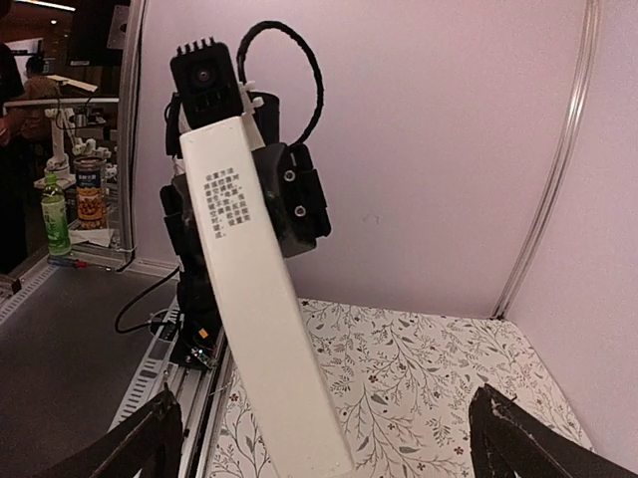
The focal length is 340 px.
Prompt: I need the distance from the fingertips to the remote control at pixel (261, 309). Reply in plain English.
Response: Distance from the claw tips to the remote control at pixel (261, 309) is estimated at 4.2 centimeters.

